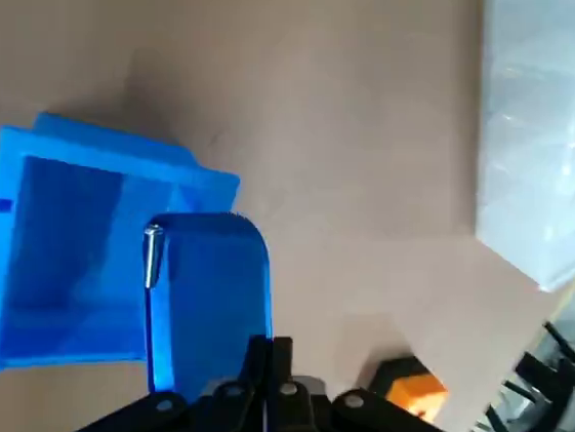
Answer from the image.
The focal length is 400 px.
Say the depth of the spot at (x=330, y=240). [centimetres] ~38 centimetres
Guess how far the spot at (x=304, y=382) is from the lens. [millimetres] ~119 millimetres
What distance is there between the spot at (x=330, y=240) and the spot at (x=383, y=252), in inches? ~3 inches
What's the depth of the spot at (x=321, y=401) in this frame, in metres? ~0.11 metres
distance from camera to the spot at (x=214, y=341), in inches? ~7 inches
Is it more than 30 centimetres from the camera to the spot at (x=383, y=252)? Yes
